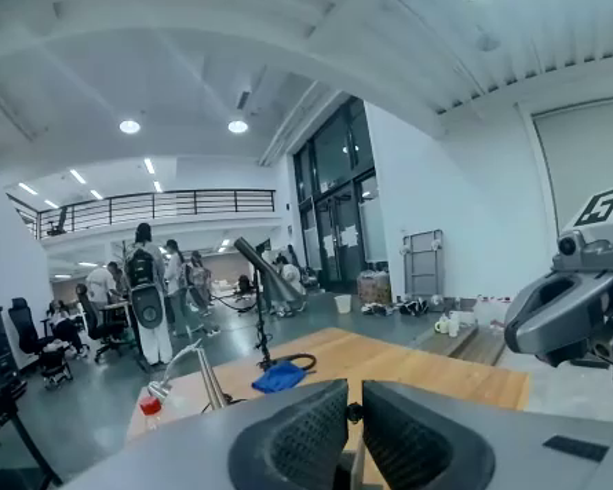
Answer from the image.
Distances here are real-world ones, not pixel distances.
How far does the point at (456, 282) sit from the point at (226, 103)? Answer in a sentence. The direct distance between the point at (226, 103) and the point at (456, 282) works out to 593 cm.
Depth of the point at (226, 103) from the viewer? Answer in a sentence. Along the camera's viewing axis, the point at (226, 103) is 461 cm out.
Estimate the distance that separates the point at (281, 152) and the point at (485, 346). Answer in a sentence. Going straight from the point at (281, 152) to the point at (485, 346) covers 701 cm.
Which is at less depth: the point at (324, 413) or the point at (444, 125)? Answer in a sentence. In the depth comparison of the point at (324, 413) and the point at (444, 125), the closer one is the point at (324, 413).
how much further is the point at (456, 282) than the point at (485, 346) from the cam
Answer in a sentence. In this image, the point at (456, 282) is behind the point at (485, 346) by roughly 79 cm.
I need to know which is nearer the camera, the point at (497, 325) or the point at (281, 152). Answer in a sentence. Of the two, the point at (497, 325) and the point at (281, 152), the one nearest the camera is the point at (497, 325).
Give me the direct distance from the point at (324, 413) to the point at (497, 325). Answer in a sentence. A string stretched from the point at (324, 413) to the point at (497, 325) would measure 267 cm.
